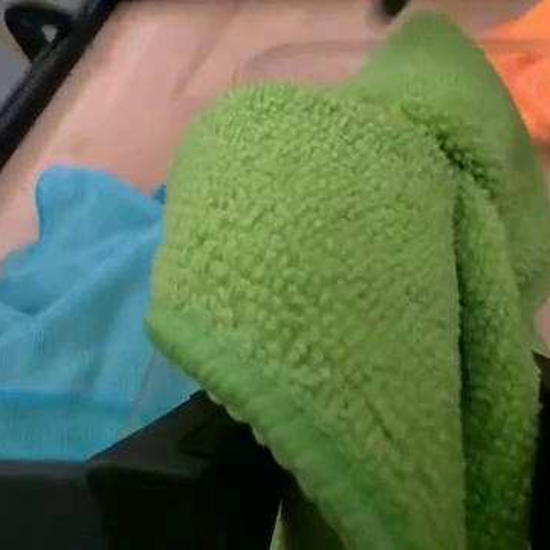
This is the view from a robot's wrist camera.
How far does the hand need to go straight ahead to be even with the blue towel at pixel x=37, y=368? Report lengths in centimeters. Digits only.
10.5
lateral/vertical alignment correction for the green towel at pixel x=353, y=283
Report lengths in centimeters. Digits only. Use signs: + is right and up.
[-0.8, 3.2]
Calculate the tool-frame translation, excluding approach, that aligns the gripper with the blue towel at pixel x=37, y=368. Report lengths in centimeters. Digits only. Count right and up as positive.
[-15.3, -6.2]
